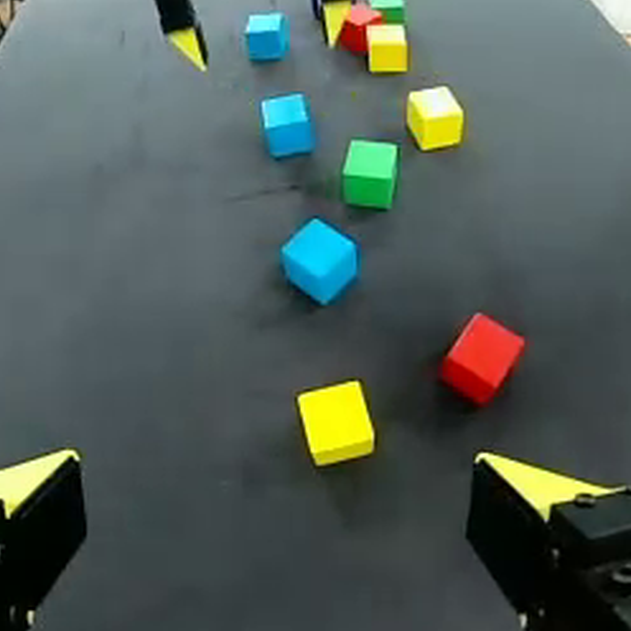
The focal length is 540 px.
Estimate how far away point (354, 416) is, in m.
0.242
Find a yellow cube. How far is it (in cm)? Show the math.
Position in the image: (334, 418)
Endpoints: (304, 431), (369, 415)
Apparent span = √((369 − 304)² + (431 − 415)²) = 67 px
Actual span ≈ 3.1 cm
Depth = focal length × actual span ÷ apparent span = 540 × 3.1 ÷ 67 = 25.0 cm
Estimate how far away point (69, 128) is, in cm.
44.5
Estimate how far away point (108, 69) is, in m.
0.487
